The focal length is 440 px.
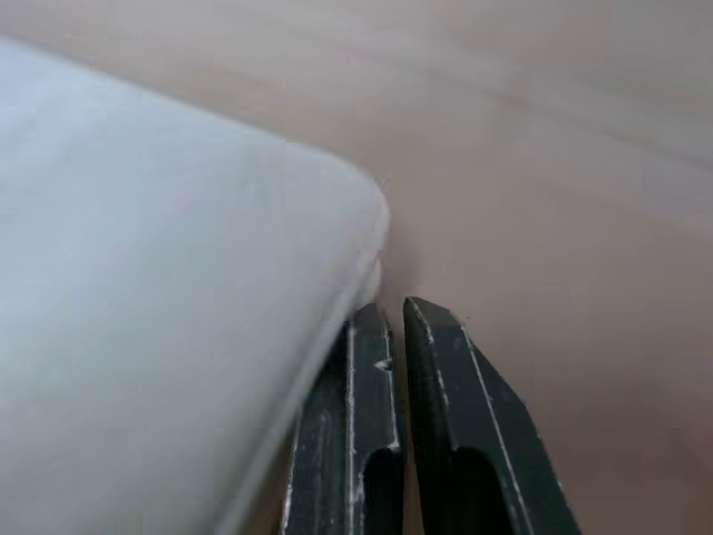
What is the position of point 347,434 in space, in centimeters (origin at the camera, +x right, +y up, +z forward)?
(0.0, -2.3, 6.1)

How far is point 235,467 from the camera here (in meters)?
0.07

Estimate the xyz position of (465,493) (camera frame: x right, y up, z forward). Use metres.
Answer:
(0.016, -0.031, 0.061)

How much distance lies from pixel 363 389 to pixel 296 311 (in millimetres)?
20

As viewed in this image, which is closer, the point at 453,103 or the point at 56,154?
the point at 56,154

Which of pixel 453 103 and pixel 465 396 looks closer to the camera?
pixel 465 396

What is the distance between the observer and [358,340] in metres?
0.07

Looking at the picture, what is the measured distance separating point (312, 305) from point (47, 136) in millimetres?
74

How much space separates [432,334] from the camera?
0.07 meters

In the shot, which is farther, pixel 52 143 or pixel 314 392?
pixel 52 143

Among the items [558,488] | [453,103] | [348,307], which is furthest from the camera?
[453,103]

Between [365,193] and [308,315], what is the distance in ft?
0.11

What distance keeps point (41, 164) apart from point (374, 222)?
2.90 inches

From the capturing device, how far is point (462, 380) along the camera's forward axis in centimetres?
6.7

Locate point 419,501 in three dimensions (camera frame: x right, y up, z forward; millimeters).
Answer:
(12, -41, 76)

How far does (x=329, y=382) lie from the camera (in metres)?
0.07

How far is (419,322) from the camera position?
7.9cm

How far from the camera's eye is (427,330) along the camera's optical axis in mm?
76

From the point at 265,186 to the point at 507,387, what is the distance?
59 mm

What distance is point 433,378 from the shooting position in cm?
6.8

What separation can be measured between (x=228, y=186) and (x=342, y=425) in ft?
0.17

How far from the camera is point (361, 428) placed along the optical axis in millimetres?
61

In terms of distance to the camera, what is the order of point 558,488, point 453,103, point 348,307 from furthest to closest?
point 453,103 → point 348,307 → point 558,488
